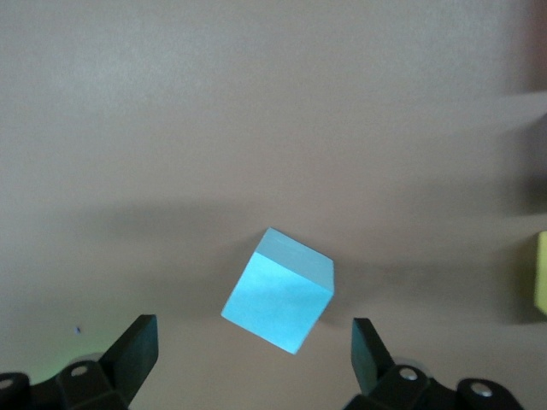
| gripper approach distance the loose light blue block at column 279, row 291 | 6.5 centimeters. |
| the loose light blue block at column 279, row 291 left or right of hand | Right. |
